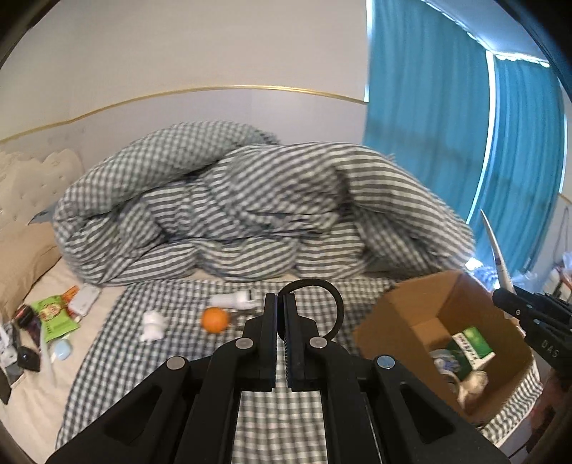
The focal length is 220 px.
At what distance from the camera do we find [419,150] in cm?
135.5

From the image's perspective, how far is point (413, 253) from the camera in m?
0.43

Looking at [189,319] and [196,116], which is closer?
[189,319]

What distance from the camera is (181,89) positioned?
973 mm

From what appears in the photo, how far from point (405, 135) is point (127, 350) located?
6.143ft

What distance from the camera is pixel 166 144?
0.41 m

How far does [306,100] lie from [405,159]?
2.898 ft

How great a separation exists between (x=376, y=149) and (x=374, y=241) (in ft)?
3.83

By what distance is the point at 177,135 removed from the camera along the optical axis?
1.428 ft

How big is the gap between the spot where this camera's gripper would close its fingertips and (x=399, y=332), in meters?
0.24

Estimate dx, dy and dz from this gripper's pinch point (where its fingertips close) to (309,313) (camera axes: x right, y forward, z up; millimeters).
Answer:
(71, 343, -119)

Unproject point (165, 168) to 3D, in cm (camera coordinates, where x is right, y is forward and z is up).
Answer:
(-25.0, 42.5, 17.0)

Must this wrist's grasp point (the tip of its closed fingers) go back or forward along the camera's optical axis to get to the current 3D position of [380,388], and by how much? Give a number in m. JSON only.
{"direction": "back", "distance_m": 0.074}

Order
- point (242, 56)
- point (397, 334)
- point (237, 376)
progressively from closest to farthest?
point (237, 376) < point (397, 334) < point (242, 56)

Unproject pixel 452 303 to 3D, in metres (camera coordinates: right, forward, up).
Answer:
(0.409, 0.384, -0.140)

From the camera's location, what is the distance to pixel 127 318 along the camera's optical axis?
15.65 inches

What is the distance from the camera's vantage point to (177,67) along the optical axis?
88.5 centimetres

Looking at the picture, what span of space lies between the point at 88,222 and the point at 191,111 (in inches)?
40.03

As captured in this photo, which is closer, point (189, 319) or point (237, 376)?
point (237, 376)

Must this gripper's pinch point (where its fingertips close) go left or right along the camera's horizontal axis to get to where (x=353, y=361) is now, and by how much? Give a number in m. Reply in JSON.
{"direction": "right", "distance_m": 0.029}

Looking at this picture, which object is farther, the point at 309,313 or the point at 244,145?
the point at 244,145

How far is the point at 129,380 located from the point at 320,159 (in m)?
0.57

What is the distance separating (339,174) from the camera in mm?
430

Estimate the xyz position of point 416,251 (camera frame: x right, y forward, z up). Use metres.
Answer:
(0.314, 0.429, -0.017)

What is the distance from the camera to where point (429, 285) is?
0.35 m

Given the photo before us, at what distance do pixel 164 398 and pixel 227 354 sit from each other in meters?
0.03

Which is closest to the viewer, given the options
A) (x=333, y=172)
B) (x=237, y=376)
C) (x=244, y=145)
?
(x=237, y=376)
